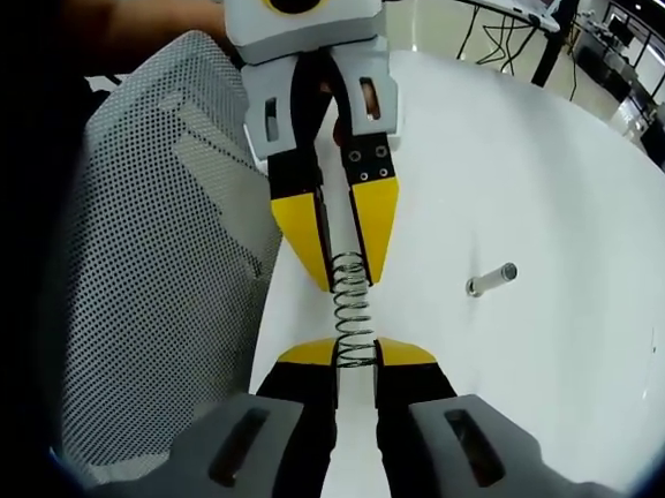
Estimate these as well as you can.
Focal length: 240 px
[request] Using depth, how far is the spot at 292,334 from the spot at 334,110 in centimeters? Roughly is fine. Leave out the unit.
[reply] 25
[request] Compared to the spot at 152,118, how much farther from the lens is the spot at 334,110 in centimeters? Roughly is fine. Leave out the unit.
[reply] 15
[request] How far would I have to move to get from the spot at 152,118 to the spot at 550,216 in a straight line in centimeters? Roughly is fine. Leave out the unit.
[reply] 37
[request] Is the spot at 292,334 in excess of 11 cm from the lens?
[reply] yes
